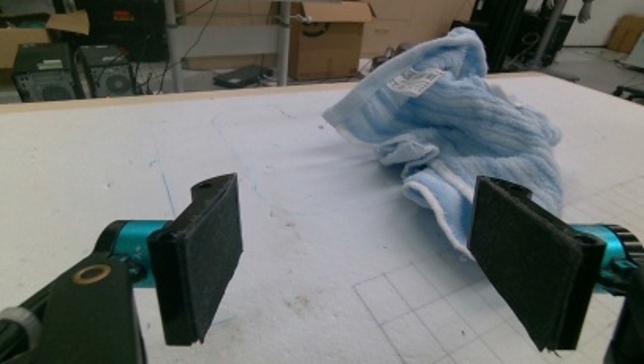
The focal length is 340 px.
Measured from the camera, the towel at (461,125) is 24.0 centimeters away.
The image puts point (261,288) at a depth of 16.1 centimeters.
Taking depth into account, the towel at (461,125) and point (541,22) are 347.9 centimeters apart.
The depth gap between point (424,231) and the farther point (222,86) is 189.0 centimeters.
